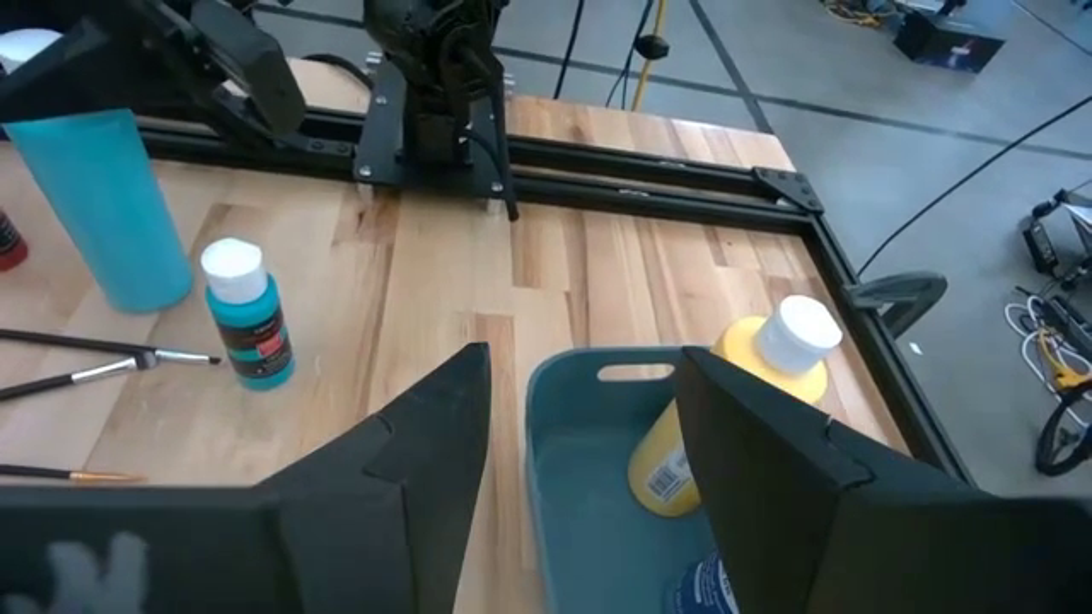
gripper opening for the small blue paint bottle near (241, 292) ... 0.032 meters
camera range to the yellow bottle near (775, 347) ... 0.228 meters
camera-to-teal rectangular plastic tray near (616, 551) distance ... 0.313 meters
